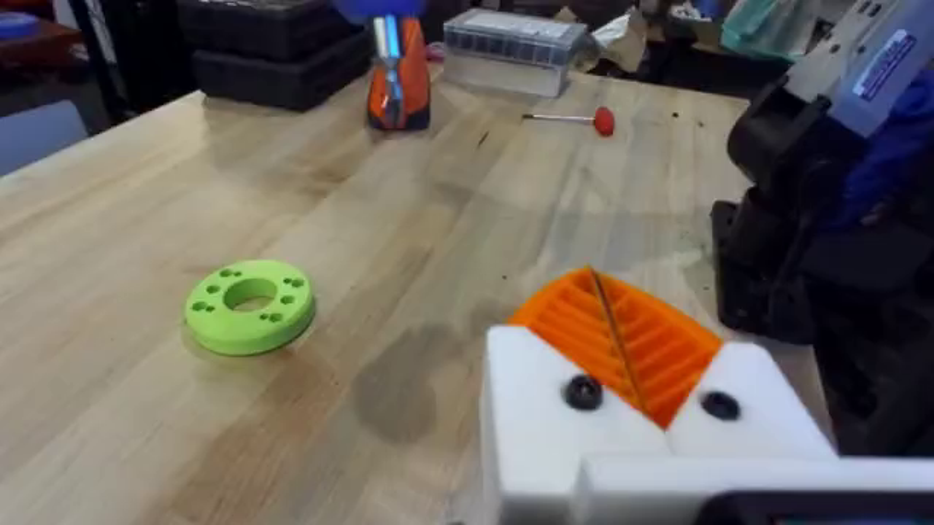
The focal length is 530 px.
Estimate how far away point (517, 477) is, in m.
0.094
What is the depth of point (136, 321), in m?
0.389
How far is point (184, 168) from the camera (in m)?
0.576
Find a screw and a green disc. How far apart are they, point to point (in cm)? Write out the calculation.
Screw: pixel (581, 391), depth ≈ 11.3 cm
Green disc: pixel (235, 330), depth ≈ 36.1 cm
Offset in the image plane ≈ 18.0 cm
Depth offset = 36.1 - 11.3 = 24.8 cm
Total distance = sqrt(offset in the image plane^2 + depth offset^2) = sqrt(18.0^2 + 24.8^2) = 30.6 cm
